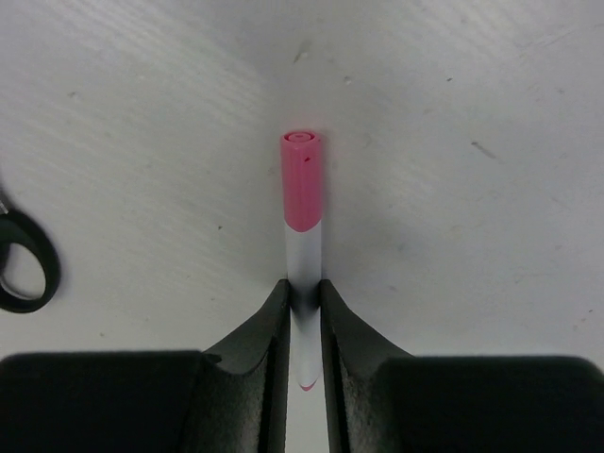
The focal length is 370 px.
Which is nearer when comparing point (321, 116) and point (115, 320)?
point (321, 116)

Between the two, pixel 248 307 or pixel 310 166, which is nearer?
pixel 310 166

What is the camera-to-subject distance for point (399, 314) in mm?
159

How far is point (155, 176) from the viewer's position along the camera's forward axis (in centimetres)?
12.7

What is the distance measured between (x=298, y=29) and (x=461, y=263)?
0.328 ft

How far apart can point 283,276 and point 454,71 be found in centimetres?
9.4

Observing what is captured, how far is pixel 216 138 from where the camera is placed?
0.118m

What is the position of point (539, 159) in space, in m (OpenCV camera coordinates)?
(0.073, -0.023, 0.117)

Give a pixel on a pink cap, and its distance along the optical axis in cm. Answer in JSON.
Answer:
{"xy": [302, 184], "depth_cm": 11.7}

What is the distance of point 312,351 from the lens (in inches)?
6.50

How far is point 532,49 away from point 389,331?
0.118 metres

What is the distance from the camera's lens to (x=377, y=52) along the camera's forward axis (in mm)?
101

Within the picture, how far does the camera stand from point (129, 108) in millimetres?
114

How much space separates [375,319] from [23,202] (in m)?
0.146

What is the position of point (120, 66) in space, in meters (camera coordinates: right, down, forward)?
(-0.055, -0.048, 0.107)

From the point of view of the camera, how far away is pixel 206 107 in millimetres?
113

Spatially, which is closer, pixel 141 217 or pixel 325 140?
pixel 325 140

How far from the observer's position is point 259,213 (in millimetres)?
134
